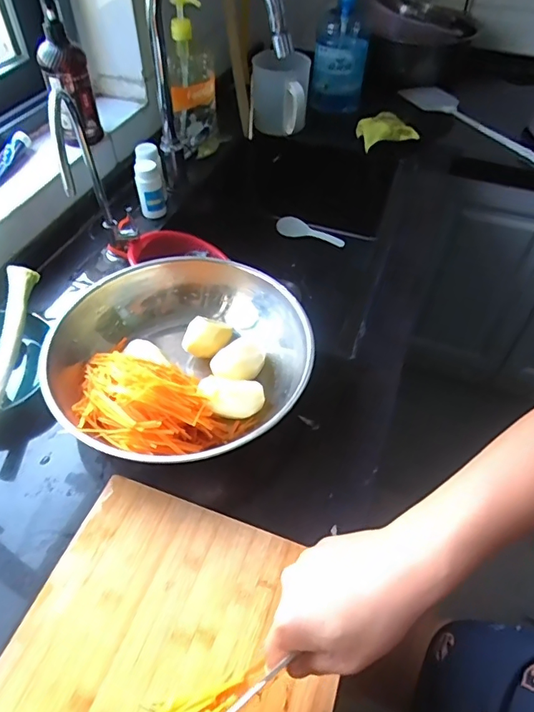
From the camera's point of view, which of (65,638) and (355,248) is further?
(355,248)

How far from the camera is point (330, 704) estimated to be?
38.7 cm

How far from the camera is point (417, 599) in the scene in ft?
0.924

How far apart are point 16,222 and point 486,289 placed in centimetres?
107.4

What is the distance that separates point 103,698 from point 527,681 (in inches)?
14.75

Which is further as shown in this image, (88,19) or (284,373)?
(88,19)

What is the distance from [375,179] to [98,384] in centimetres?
79.1

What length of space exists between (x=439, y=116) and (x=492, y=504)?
3.821 feet

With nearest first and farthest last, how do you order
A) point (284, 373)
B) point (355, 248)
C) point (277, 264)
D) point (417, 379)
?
point (284, 373) → point (355, 248) → point (277, 264) → point (417, 379)

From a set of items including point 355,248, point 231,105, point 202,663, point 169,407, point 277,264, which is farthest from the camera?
point 277,264

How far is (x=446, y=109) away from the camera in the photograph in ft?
3.948

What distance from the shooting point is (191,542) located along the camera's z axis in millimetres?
471

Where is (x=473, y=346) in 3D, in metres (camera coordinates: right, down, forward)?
(0.598, -0.028, 1.396)

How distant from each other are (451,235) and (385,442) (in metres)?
0.779

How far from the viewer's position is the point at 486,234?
1150 mm

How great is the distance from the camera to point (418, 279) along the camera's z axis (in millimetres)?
1277

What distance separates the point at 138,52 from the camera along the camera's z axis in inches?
34.53

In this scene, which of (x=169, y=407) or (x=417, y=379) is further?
(x=417, y=379)

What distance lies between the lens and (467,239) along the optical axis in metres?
1.172

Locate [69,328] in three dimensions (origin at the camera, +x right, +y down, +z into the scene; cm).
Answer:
(-24.0, -3.3, 58.5)

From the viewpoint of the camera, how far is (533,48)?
1451mm

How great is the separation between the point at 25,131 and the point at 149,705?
849 mm

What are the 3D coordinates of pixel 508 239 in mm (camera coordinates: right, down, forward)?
(574, -278, 1142)
